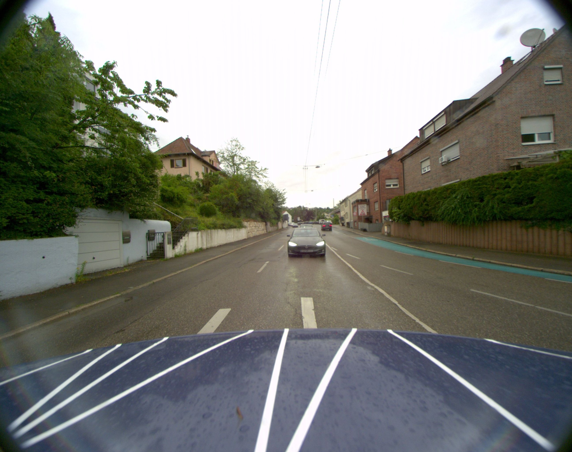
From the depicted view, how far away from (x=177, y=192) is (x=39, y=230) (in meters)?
10.00

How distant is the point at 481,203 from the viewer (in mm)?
10843

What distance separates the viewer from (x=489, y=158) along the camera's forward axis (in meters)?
12.4

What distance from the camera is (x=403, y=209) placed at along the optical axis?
16.7 metres

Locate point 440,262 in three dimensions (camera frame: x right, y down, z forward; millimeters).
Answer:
(7029, 1546, 9209)

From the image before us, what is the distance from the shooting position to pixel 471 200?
11027mm

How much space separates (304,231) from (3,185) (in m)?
10.7

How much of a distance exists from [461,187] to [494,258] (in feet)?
14.1

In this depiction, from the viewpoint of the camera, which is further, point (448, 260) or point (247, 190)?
point (247, 190)

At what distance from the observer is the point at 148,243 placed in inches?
430

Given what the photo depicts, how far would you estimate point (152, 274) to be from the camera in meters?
8.08

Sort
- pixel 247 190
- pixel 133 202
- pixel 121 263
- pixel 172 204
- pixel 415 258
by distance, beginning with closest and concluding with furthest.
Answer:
1. pixel 133 202
2. pixel 121 263
3. pixel 415 258
4. pixel 172 204
5. pixel 247 190

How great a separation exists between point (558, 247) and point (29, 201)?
61.4ft

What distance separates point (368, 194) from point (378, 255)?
2550 centimetres

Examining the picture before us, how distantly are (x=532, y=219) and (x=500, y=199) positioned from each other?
1413mm

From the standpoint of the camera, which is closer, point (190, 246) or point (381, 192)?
point (190, 246)

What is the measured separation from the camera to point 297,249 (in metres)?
9.60

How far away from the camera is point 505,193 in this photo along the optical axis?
32.3 ft

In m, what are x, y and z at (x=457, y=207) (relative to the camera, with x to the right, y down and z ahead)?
(9.87, -1.19, 11.63)

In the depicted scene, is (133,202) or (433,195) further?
(433,195)

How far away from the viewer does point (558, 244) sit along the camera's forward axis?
865 centimetres

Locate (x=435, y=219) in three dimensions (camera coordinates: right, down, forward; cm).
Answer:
(1003, -56, 1358)

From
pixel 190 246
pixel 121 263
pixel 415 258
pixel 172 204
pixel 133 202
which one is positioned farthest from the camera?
pixel 172 204
